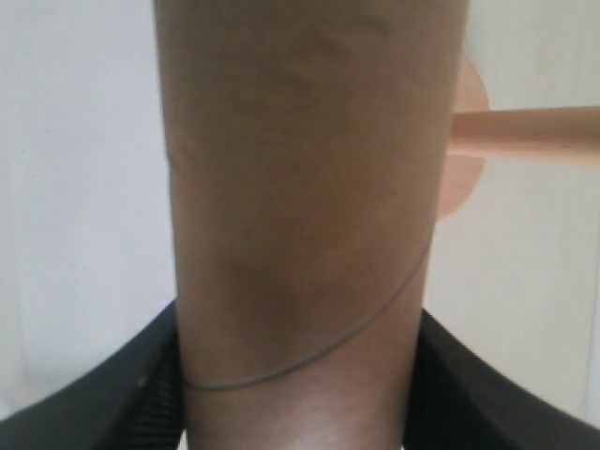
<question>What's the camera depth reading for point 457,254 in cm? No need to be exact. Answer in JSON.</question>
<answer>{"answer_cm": 38}</answer>
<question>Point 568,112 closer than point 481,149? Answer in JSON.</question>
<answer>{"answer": true}</answer>
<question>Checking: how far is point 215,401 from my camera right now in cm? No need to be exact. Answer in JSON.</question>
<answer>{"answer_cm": 9}</answer>
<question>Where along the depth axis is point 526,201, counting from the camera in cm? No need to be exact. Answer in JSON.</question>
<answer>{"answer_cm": 41}</answer>
